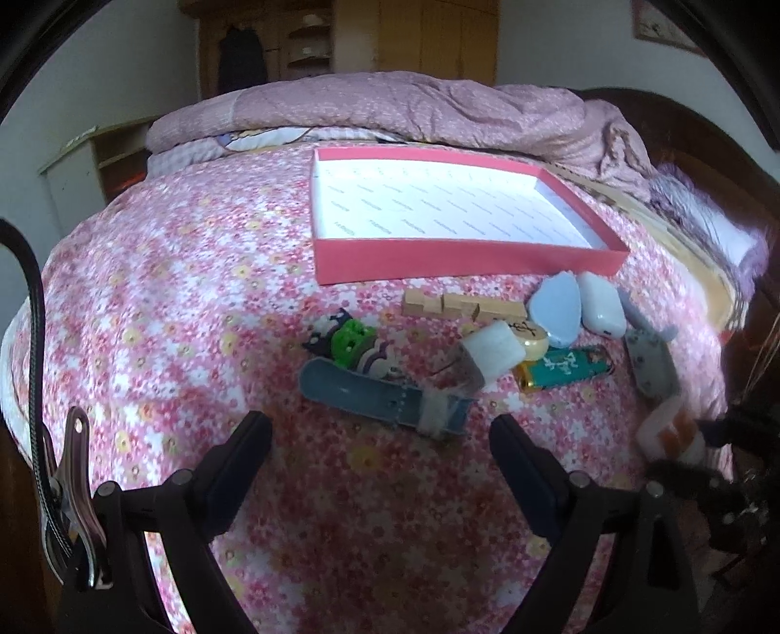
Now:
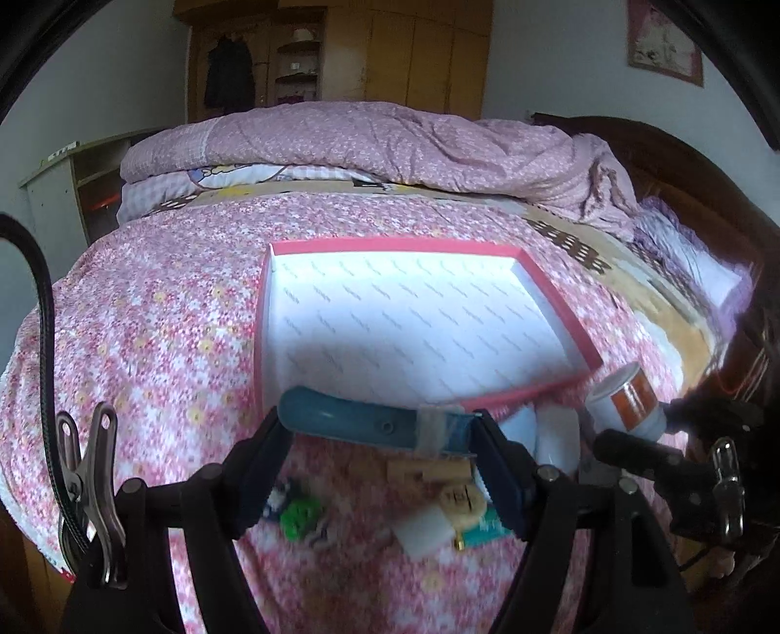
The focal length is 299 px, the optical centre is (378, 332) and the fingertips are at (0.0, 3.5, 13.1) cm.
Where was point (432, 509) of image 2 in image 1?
[499, 324]
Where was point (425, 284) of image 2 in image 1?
[458, 187]
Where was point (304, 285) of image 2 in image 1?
[348, 183]
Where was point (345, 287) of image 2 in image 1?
[386, 185]
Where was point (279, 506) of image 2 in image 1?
[330, 330]
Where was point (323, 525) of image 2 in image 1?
[382, 344]
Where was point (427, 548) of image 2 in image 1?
[502, 369]
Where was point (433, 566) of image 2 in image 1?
[503, 410]
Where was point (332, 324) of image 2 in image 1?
[377, 205]
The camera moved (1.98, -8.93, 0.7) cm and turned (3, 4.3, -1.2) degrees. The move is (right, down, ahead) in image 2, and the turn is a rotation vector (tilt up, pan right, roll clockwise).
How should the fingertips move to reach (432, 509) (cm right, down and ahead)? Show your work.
Match in image 1: (499, 324)
Lens distortion: too large to triangulate
Depth by eye ≈ 13.7 cm
Right of the camera ≈ 2.9 cm
Down from the camera ≈ 9.3 cm
Offset = (right, down, depth) − fingertips = (2.9, 9.3, 13.7) − (0.0, 3.5, 13.1) = (2.9, 5.8, 0.6) cm
Between the fingers? no
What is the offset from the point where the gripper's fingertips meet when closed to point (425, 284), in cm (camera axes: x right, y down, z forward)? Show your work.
Match in image 1: (458, 187)
Lens distortion: too large to triangulate
Depth by eye ≈ 29.0 cm
Right of the camera ≈ 4.7 cm
Down from the camera ≈ -4.8 cm
Offset = (right, down, depth) − fingertips = (4.7, -4.8, 29.0) − (0.0, 3.5, 13.1) = (4.7, -8.3, 15.9) cm
Between the fingers? no
